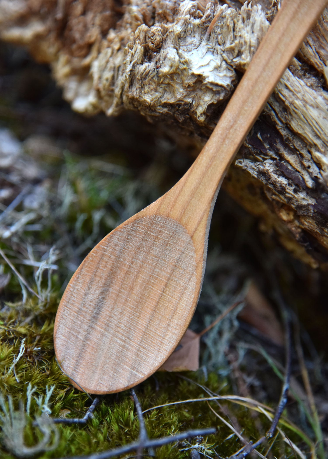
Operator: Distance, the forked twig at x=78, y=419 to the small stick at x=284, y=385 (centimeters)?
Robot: ~8.1 centimeters
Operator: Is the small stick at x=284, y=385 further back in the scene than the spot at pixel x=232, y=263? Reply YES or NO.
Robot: NO
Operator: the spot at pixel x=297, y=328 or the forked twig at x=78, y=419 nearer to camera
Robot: The forked twig at x=78, y=419
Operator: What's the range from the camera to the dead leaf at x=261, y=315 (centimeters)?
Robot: ~19.2 centimeters
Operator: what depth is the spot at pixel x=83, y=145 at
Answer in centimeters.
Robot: ~23.5 centimeters
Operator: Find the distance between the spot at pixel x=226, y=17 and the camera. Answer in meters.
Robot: ~0.135 meters
